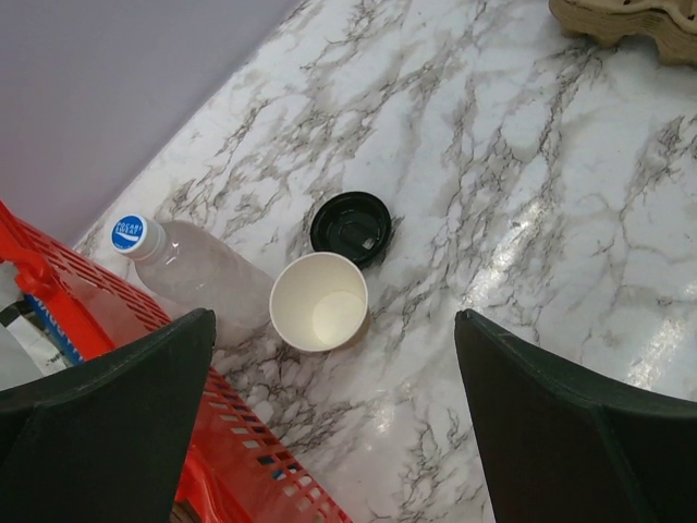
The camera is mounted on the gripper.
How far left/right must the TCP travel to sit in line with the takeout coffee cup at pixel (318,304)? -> Left 2.9 cm.
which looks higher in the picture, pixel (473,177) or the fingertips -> Pixel (473,177).
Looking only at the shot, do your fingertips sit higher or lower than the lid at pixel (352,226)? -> Lower.
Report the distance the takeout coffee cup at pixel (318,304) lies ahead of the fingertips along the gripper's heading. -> Approx. 18.3 cm.
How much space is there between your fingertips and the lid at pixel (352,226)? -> Approx. 33.7 cm.
